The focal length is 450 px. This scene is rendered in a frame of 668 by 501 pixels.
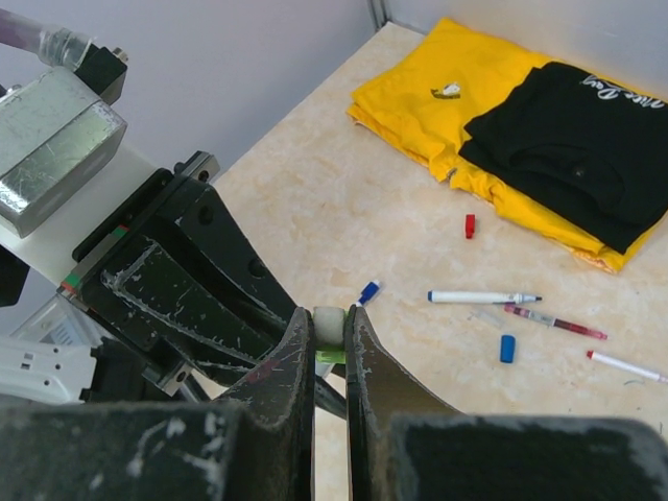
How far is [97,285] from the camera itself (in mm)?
163

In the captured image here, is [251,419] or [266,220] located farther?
[266,220]

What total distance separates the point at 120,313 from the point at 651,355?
54.3 cm

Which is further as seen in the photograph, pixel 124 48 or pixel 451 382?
pixel 124 48

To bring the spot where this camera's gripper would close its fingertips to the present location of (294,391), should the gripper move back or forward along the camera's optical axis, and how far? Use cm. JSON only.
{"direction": "back", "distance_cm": 6.9}

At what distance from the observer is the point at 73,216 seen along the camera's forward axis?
0.531 ft

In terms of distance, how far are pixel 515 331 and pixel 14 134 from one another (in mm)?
538

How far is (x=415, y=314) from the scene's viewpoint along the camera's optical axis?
590mm

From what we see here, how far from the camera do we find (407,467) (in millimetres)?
33

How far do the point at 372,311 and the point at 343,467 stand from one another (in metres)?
0.195

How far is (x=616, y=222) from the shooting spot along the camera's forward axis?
534 mm

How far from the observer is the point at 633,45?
1.938ft

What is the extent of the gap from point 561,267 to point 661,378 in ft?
0.532

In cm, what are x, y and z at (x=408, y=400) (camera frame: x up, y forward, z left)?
(-2.6, 7.6, -1.3)

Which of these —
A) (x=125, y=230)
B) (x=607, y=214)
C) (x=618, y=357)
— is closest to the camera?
(x=125, y=230)

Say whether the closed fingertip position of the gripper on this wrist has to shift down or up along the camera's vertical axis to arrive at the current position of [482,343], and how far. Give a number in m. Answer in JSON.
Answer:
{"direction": "down", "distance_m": 0.093}

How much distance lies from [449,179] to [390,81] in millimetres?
220

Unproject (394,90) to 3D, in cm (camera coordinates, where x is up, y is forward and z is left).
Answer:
(27.1, 76.2, -10.2)

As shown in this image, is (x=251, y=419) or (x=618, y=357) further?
(x=618, y=357)

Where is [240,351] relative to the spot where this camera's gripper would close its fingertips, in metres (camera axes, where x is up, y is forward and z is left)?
(-0.020, 0.038, 0.039)

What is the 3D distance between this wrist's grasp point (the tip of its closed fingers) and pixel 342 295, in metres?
0.488

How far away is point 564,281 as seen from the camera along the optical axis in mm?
553

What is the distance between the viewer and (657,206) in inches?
20.56

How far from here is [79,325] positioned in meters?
0.745

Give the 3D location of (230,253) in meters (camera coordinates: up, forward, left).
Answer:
(-0.001, 0.187, 0.042)

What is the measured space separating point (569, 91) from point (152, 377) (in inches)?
25.95

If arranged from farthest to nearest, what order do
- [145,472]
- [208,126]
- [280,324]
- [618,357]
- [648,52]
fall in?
[208,126], [648,52], [618,357], [280,324], [145,472]
